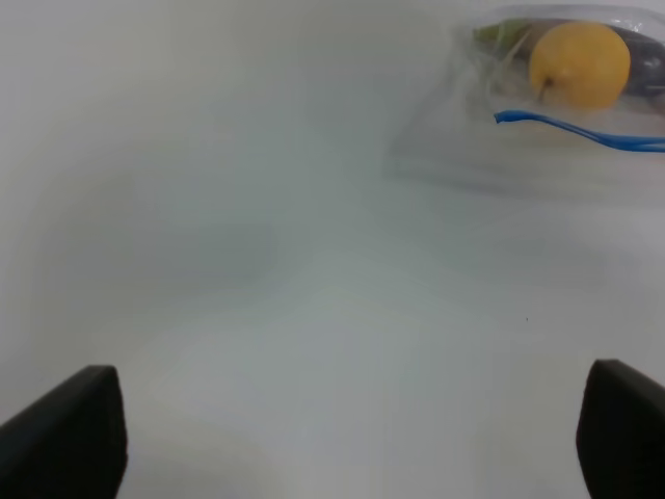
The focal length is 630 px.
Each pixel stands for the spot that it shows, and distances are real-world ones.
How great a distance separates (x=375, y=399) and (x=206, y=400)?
105 millimetres

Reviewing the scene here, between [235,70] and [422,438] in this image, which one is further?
[235,70]

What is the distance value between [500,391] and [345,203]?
0.184m

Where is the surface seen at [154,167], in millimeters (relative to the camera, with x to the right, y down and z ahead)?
(-146, -68, 503)

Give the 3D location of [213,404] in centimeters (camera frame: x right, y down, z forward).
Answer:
(-7.6, 9.3, 38.7)

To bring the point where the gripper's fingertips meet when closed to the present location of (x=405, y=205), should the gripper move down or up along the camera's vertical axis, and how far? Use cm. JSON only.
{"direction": "up", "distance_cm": 6.8}

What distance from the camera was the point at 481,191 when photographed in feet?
1.684

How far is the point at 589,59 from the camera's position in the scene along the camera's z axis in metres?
0.502

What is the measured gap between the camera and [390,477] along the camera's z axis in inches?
14.47

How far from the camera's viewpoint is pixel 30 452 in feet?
0.295

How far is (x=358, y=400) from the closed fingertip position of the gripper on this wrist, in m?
0.279

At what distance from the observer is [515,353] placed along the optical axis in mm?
424

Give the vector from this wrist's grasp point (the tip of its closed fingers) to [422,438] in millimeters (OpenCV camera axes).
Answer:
(48, 82, 260)

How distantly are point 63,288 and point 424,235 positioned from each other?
10.22 inches

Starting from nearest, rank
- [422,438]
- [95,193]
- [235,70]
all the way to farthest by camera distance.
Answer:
[422,438]
[95,193]
[235,70]

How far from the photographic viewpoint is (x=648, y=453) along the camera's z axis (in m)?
0.100

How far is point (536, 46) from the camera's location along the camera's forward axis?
535mm

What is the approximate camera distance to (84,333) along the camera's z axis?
41.2 cm

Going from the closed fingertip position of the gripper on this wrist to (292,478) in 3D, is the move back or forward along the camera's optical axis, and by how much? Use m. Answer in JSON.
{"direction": "forward", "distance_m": 0.240}

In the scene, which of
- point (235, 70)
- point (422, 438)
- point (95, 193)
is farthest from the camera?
point (235, 70)

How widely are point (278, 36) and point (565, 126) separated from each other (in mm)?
281

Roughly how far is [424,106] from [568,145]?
0.130 metres

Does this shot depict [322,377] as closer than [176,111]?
Yes

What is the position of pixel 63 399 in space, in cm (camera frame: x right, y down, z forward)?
(-4.5, 2.4, 10.4)

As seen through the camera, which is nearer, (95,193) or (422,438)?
(422,438)

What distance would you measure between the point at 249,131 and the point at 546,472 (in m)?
0.345

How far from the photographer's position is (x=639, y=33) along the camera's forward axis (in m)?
0.524
